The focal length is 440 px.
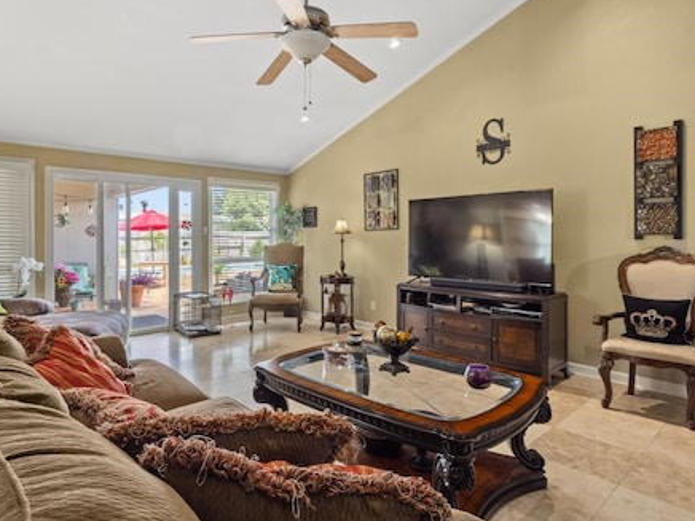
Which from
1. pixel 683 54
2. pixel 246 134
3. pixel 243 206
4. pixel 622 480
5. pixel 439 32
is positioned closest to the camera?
pixel 622 480

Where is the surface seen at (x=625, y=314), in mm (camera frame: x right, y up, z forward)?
(2119, -413, 3618)

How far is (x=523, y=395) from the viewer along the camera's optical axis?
2.20 metres

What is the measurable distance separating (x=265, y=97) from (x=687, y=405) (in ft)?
15.1

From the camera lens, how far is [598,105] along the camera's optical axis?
13.3ft

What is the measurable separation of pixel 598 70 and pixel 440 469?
12.4 ft

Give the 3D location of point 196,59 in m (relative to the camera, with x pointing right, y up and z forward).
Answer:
(-1.43, 1.90, 4.01)

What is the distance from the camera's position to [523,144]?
4485 mm

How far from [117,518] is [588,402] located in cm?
383

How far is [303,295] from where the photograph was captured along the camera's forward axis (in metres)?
6.99

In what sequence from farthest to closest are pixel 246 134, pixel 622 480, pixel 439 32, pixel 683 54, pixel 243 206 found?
pixel 243 206 → pixel 246 134 → pixel 439 32 → pixel 683 54 → pixel 622 480

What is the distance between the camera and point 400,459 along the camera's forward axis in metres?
2.37

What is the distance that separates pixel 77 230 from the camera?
5.17 m

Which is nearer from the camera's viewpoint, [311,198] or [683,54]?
[683,54]

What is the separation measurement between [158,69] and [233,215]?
9.19 ft

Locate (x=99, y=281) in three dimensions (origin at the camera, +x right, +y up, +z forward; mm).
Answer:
(-3154, -259, 5322)

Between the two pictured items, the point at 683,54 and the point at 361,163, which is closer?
the point at 683,54

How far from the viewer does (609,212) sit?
13.2 feet

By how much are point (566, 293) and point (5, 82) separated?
17.9 ft

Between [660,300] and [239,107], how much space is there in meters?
4.39

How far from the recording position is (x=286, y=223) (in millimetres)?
6869

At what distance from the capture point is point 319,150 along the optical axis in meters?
6.56
